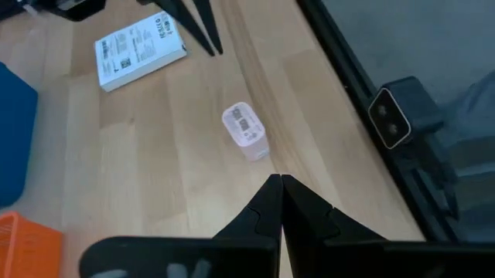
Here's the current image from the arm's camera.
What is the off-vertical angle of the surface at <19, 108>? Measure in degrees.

6°.

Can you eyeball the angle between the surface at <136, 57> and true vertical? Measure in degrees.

88°.

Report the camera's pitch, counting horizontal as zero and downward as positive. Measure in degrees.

64°.

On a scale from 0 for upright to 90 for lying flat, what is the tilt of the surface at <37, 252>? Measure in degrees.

11°.

